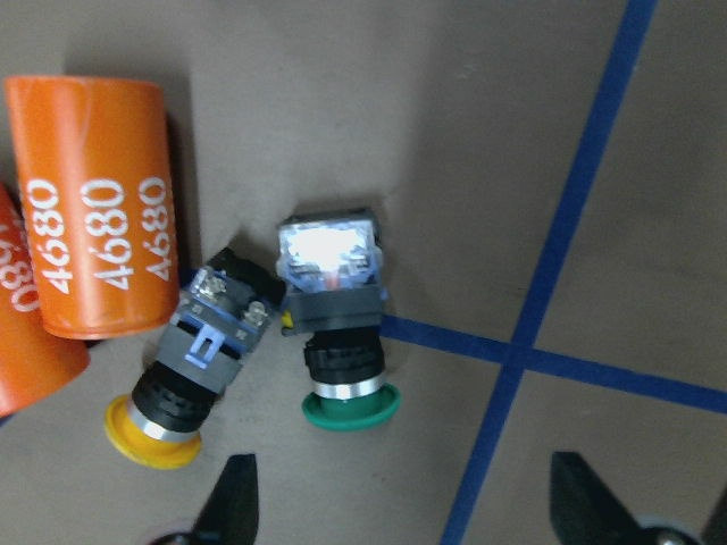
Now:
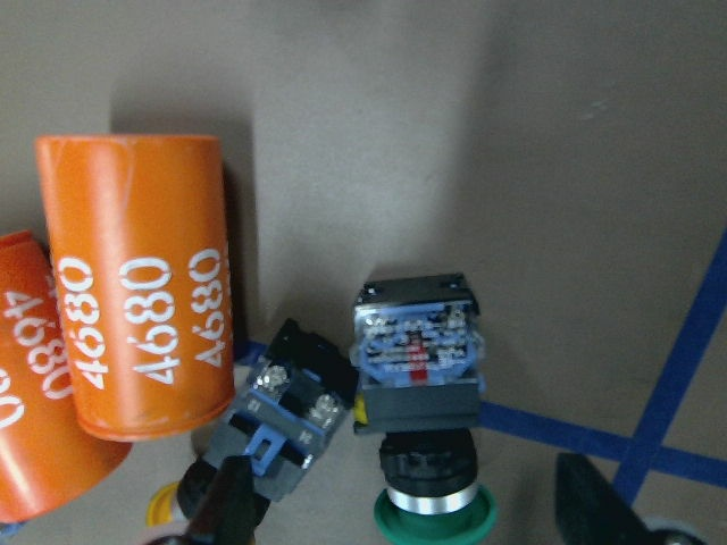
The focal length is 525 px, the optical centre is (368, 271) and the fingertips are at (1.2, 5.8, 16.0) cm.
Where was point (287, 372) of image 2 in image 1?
[224, 283]
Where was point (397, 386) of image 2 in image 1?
[315, 292]
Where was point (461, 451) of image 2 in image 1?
[370, 347]
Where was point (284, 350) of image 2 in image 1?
[222, 266]
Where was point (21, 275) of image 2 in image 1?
out of view
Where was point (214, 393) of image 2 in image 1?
[162, 302]
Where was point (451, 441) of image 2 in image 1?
[362, 339]
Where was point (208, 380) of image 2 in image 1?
[157, 290]
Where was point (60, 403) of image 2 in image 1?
[27, 315]
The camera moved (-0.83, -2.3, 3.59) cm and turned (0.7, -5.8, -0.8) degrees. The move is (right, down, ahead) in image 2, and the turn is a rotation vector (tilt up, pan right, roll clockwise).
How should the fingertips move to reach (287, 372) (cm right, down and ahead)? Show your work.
In image 1: (224, 283)
Lens distortion: small
With the camera's turn undone = (224, 283) rotated by (-0.7, 5.8, 0.8) degrees = (280, 287)
Parallax in y = 287 - 372 = -85 px
Pixels from centre = 287 - 271 = 16 px
Depth = (focal length × move down - pixels from centre × move ahead) / parallax = (525 × (-2.3) - 16 × 3.59) / (-85) = (-1207.5 - 57.44) / (-85) = -1264.94 / (-85) = 14.9 cm
Right of the camera = (x - centre x) × depth / focal length = (287 - 368) × 14.9 / 525 = -2.3 cm
Down from the camera = (y - centre y) × depth / focal length = (372 - 271) × 14.9 / 525 = 2.9 cm
Offset = (right, down, depth) - fingertips = (-2.3, 2.9, 14.9) - (1.2, 5.8, 16.0) = (-3.5, -2.9, -1.1) cm
Between the fingers? no
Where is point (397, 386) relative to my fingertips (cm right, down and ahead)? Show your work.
In image 1: (315, 292)
Lens distortion: small
With the camera's turn undone = (315, 292) rotated by (-0.7, 5.8, 0.8) degrees = (368, 298)
Parallax in y = 298 - 386 = -88 px
Pixels from centre = 298 - 271 = 27 px
Depth = (focal length × move down - pixels from centre × move ahead) / parallax = (525 × (-2.3) - 27 × 3.59) / (-88) = (-1207.5 - 96.93) / (-88) = -1304.43 / (-88) = 14.8 cm
Right of the camera = (x - centre x) × depth / focal length = (397 - 368) × 14.8 / 525 = 0.8 cm
Down from the camera = (y - centre y) × depth / focal length = (386 - 271) × 14.8 / 525 = 3.2 cm
Offset = (right, down, depth) - fingertips = (0.8, 3.2, 14.8) - (1.2, 5.8, 16.0) = (-0.4, -2.6, -1.2) cm
Between the fingers? no
